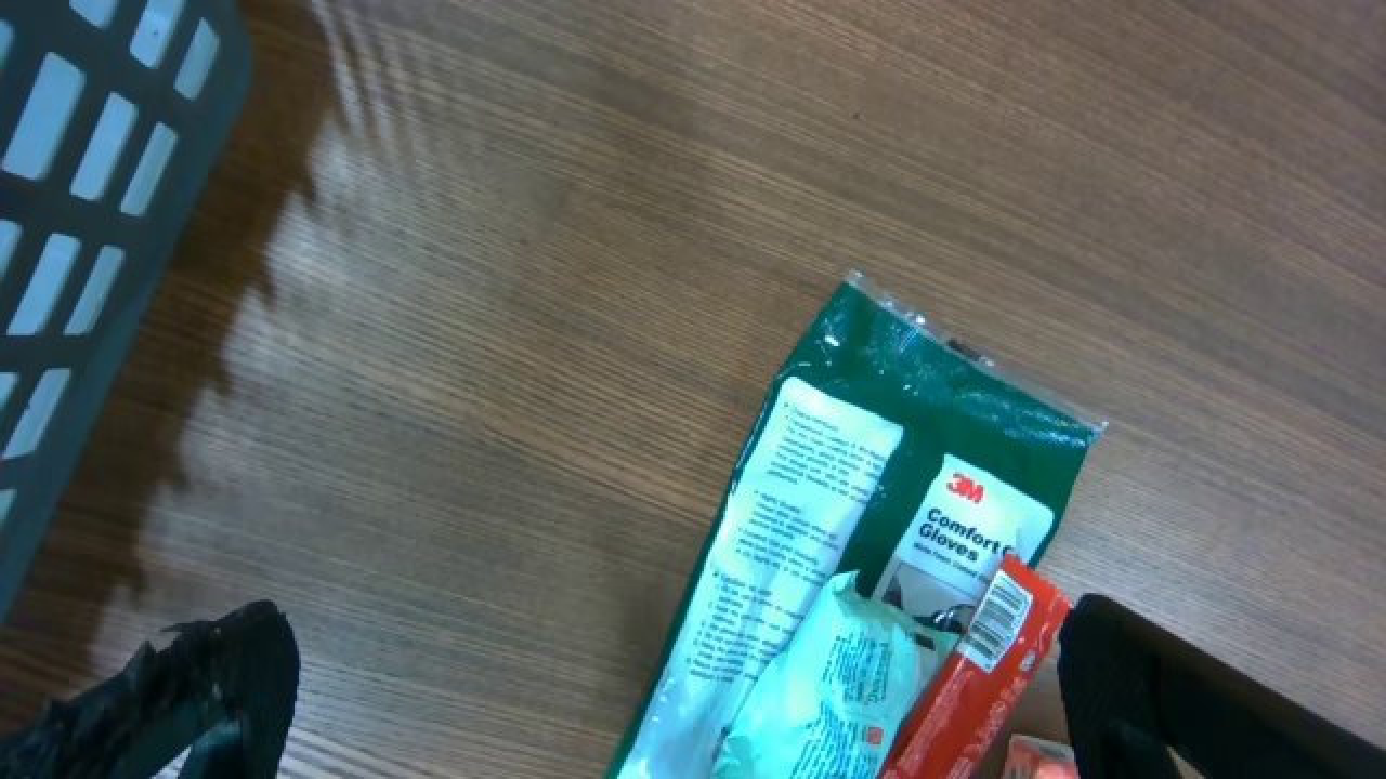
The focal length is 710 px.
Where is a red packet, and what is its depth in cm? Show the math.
Location: (956, 723)
Edges: (945, 665), (1012, 705)
Span in pixels = √((1012 - 945)² + (705 - 665)²) = 78 px
True span ≈ 2.7 cm
Distance from the camera = focal length · true span / span in pixels = 710 · 2.7 / 78 = 24.6 cm
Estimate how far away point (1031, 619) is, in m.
0.243
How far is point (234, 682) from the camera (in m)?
0.080
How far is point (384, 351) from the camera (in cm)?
25.5
